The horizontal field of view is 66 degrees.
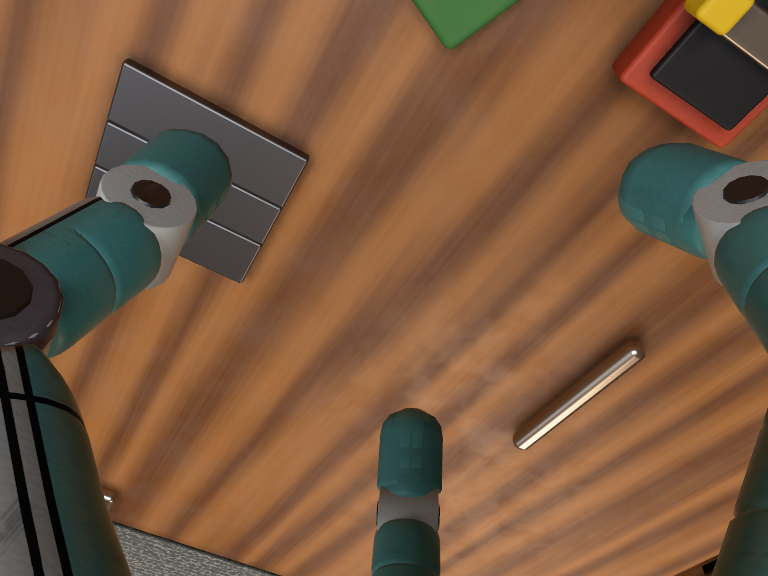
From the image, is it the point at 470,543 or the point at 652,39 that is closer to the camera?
the point at 652,39

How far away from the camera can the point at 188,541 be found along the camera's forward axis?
684mm

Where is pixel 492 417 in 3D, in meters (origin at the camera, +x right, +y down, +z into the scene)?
(0.093, 0.111, 0.507)

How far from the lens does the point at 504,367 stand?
468mm

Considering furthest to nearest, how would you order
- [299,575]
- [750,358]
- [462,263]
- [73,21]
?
1. [299,575]
2. [750,358]
3. [462,263]
4. [73,21]

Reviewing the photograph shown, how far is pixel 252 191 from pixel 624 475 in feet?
1.39

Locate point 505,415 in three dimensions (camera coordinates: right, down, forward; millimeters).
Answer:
(104, 109, 504)

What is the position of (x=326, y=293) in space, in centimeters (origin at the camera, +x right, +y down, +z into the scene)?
(-4.2, 0.4, 43.2)

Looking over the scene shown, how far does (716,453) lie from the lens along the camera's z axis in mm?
517

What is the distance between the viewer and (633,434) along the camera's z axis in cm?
50.8

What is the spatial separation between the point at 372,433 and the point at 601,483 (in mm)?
223

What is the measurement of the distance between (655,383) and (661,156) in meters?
0.42

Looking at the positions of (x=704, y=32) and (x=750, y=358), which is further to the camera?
(x=750, y=358)

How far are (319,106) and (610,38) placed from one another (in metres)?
0.16

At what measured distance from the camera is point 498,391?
19.13 inches

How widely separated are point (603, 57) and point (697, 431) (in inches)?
13.42

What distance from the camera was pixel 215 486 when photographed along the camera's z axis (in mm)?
606

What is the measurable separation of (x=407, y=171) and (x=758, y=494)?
325mm

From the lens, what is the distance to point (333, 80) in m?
0.33

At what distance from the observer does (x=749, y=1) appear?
24.5 centimetres

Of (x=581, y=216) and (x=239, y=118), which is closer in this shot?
(x=239, y=118)

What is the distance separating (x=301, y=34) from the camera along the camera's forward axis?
0.32 meters

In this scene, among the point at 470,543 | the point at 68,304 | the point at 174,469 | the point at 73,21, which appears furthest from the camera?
the point at 470,543
